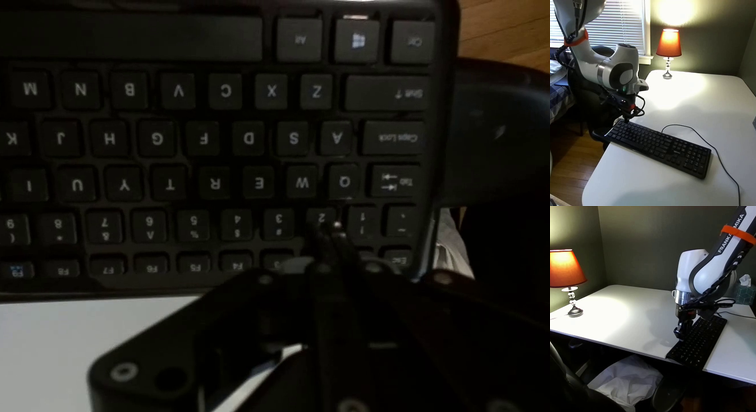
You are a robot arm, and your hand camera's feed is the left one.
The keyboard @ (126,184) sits 0.173 m from the camera.
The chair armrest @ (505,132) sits 0.286 m from the camera.
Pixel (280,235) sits 0.191 m from the camera.
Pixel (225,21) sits 0.162 m from the camera.
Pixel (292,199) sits 0.189 m from the camera.
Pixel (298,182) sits 0.185 m from the camera.
